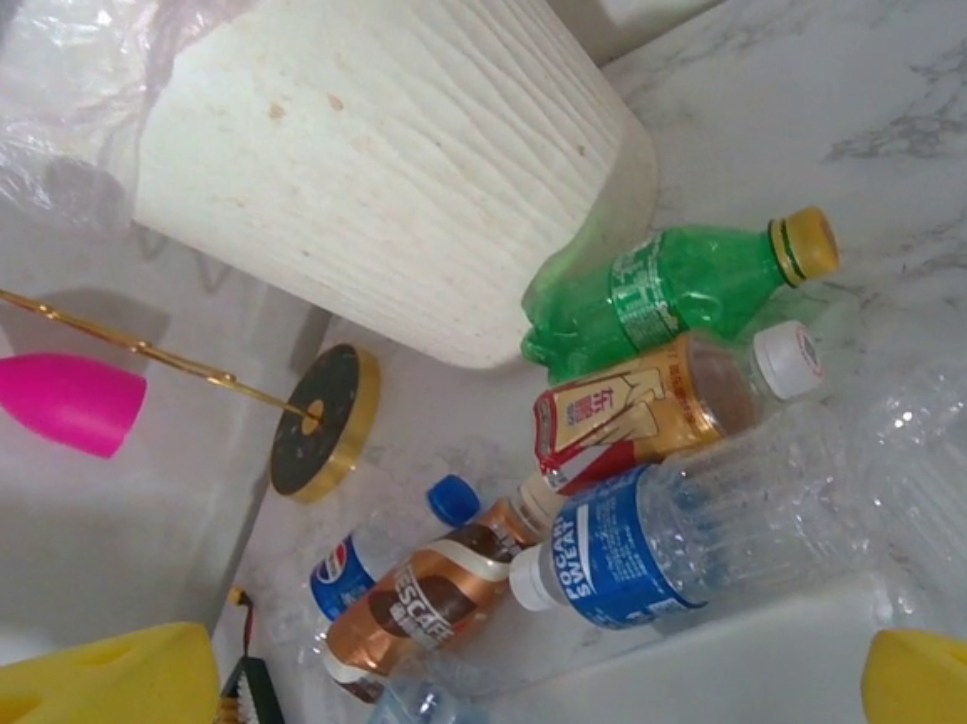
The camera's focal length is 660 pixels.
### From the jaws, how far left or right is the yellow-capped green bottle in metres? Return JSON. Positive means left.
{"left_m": -0.07}

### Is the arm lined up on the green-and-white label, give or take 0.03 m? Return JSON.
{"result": false}

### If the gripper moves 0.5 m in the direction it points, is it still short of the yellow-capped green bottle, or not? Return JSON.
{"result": false}

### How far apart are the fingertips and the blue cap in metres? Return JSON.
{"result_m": 0.31}

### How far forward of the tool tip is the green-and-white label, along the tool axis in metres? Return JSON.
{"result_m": 0.23}

